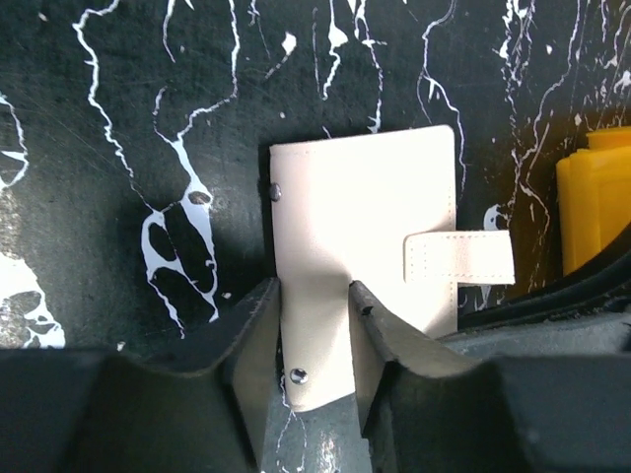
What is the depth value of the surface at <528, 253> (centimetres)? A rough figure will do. 23 cm.
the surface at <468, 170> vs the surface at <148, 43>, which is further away The surface at <468, 170>.
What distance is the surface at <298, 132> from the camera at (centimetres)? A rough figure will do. 15 cm.
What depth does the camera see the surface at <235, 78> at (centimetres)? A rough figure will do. 13 cm.
